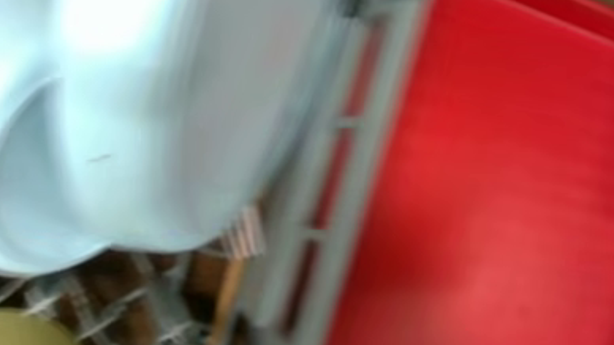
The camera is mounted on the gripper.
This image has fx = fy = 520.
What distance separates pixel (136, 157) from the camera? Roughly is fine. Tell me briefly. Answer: By my estimate, pixel (136, 157) is 13 cm from the camera.
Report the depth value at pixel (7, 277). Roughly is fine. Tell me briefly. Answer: Along the camera's viewing axis, pixel (7, 277) is 24 cm out.
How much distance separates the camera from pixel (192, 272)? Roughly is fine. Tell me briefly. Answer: Looking through the camera, pixel (192, 272) is about 29 cm away.
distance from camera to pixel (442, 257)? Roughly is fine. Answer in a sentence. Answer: Relative to the camera, pixel (442, 257) sits at a depth of 36 cm.
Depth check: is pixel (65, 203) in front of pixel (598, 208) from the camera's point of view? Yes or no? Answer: Yes
